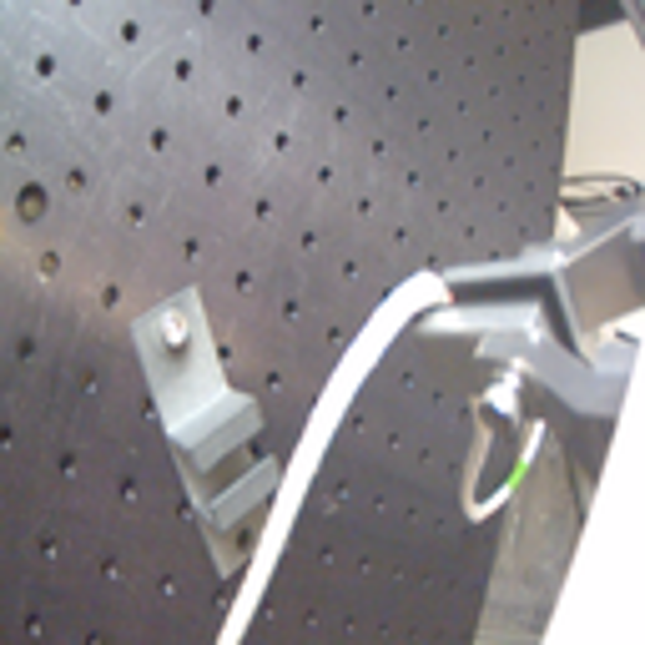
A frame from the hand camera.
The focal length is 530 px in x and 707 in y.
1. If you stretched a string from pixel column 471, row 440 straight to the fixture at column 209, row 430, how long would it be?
About 17.1 cm
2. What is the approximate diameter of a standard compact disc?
About 12 centimetres
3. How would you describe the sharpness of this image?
The image is rather blurry, with soft edges and little fine detail.
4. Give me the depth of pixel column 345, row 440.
About 24.4 cm
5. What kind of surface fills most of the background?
It is a dark metallic board perforated with a regular grid of holes.
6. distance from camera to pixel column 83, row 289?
About 17.6 cm
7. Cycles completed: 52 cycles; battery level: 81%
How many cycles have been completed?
52 cycles
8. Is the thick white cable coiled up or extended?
Extended, with a slight bend
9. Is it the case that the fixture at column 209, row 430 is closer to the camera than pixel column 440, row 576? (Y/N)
Y
